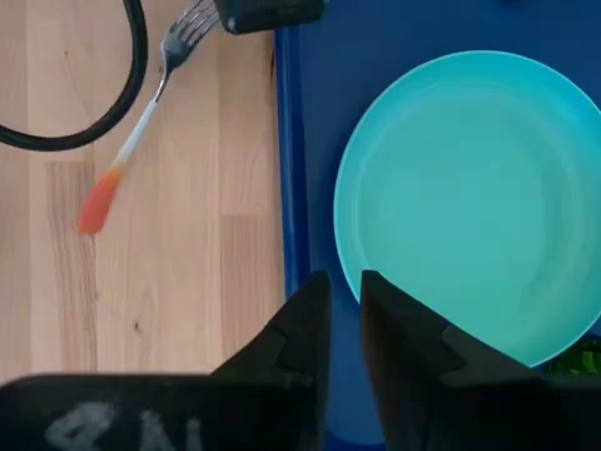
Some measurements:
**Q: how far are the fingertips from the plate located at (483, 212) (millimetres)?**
approximately 284 millimetres

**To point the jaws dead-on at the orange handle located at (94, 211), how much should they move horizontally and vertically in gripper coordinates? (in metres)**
0.17 metres left / 0.04 metres down

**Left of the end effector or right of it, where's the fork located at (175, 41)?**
left

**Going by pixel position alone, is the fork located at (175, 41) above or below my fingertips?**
above

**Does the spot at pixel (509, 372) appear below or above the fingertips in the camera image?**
below

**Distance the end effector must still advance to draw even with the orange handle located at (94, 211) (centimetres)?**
approximately 19 centimetres

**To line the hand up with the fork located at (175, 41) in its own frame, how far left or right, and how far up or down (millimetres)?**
107 millimetres left / 80 millimetres up

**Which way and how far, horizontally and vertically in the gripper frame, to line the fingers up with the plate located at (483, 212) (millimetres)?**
149 millimetres right / 56 millimetres down

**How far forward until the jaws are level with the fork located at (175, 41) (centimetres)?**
approximately 25 centimetres

